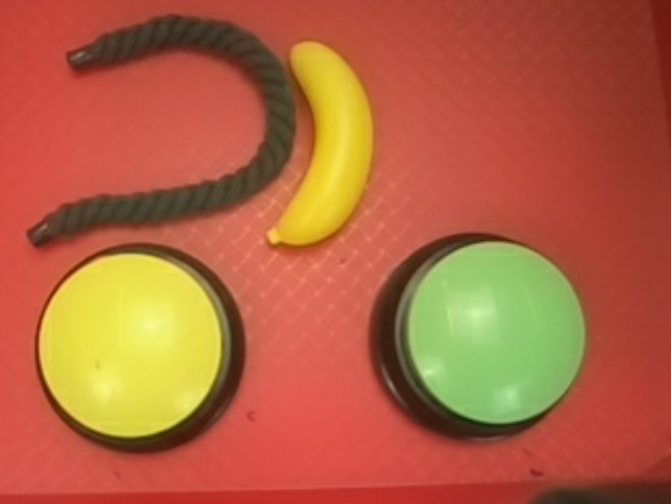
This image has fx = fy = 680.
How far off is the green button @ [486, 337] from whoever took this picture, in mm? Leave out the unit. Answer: 254
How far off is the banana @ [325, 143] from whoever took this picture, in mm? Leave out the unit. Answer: 274
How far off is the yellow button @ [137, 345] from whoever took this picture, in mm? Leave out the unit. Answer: 257
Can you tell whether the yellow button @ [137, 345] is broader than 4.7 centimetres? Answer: yes
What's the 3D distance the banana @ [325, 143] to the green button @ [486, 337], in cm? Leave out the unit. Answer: 10.0
